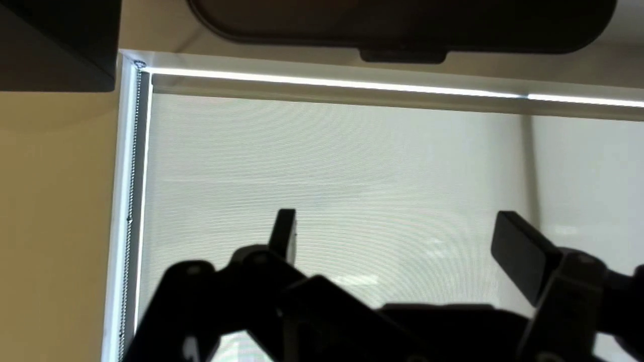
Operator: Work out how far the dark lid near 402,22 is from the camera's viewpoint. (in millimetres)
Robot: 187 millimetres.
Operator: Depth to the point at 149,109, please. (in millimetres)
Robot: 732 millimetres.
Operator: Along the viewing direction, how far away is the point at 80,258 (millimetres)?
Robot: 629 millimetres.
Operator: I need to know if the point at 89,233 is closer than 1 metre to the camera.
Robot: Yes.
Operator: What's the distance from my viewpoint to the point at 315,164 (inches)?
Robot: 30.0 inches.
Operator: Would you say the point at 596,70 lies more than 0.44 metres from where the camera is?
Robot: Yes.
